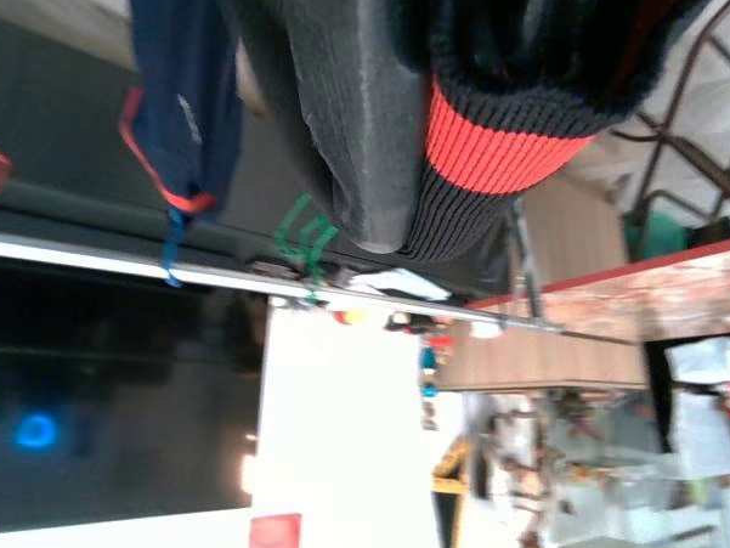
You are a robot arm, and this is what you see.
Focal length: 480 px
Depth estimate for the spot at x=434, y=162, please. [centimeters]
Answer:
7.1 cm.
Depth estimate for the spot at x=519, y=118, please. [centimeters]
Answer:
6.7 cm.
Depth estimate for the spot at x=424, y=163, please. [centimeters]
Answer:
7.1 cm.
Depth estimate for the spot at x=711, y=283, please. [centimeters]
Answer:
98.5 cm.
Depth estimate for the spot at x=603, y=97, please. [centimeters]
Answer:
6.8 cm.
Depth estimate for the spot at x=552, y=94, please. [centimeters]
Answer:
6.5 cm.
